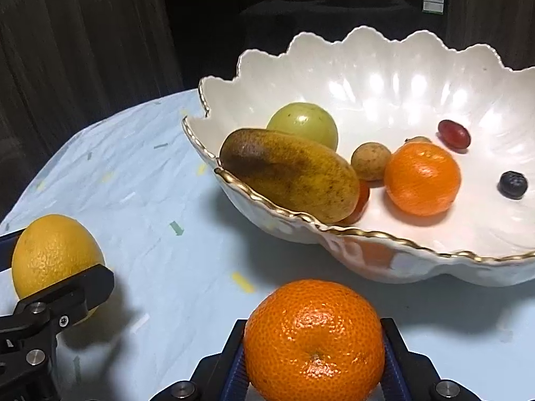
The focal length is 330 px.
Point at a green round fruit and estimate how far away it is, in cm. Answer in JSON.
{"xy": [303, 123], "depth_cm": 18.6}
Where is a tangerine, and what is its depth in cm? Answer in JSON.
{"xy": [316, 348], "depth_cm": 8.9}
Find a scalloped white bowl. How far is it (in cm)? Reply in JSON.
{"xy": [520, 89], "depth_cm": 22.0}
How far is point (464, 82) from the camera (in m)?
0.258
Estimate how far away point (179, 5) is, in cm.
51.7
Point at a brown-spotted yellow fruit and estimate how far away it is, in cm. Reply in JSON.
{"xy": [290, 173], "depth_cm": 12.7}
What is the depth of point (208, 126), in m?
0.175
